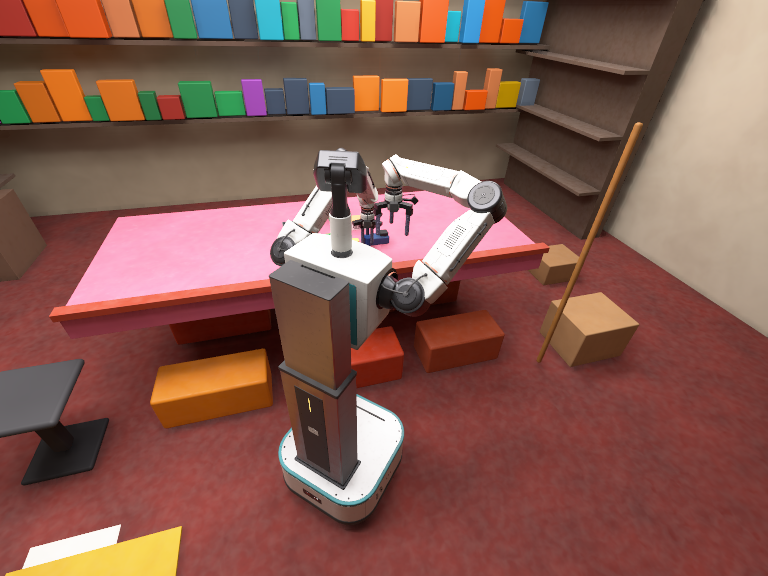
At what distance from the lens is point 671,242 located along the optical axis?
11.014 feet

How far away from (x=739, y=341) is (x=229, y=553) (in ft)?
11.61

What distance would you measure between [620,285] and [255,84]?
3688 millimetres

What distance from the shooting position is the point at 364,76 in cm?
360.3

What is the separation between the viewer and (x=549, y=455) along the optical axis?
1984 mm

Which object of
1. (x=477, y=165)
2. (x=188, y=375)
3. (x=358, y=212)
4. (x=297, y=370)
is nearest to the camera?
(x=297, y=370)

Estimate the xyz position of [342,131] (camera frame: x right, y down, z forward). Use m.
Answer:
(-0.470, -1.774, 4.217)

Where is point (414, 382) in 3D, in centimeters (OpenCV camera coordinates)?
(19.2, 59.4, 233.7)

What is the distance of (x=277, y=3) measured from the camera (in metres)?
3.02

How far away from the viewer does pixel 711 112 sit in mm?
2910

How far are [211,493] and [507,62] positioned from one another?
16.057ft

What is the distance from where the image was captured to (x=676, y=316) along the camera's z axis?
293.1 cm

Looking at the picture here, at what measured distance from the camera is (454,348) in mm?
2306

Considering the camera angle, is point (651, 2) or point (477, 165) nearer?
point (651, 2)

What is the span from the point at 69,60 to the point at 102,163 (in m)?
0.90

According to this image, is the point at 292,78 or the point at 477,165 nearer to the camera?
the point at 292,78

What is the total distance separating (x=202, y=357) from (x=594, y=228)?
2437mm

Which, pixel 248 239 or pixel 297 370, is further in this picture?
pixel 248 239

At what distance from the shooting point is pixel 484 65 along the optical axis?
4217 mm

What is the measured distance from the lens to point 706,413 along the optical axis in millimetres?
2225

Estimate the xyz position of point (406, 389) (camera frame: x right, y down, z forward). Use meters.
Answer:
(0.139, 0.625, 2.293)

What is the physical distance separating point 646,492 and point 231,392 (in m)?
2.17

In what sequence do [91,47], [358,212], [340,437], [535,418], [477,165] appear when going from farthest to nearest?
[477,165], [91,47], [358,212], [535,418], [340,437]
